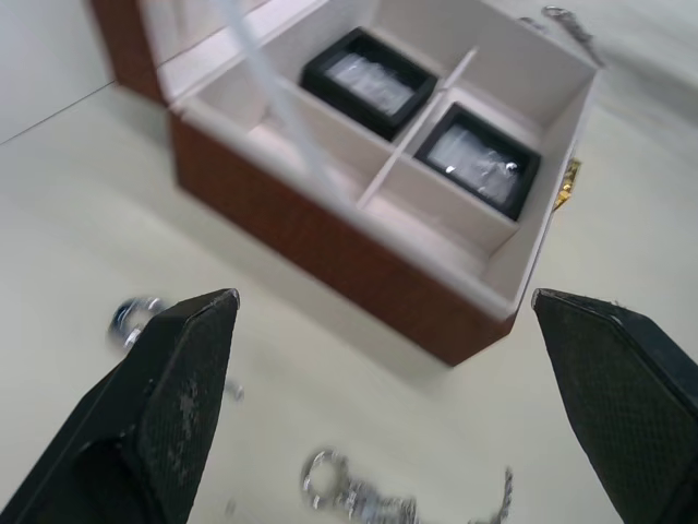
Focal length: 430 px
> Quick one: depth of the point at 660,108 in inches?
15.7
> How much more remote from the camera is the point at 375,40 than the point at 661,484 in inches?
9.1
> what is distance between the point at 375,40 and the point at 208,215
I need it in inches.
6.7
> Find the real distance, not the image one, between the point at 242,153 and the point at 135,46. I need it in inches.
2.2
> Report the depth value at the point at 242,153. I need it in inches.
7.0
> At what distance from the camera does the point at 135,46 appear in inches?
6.4
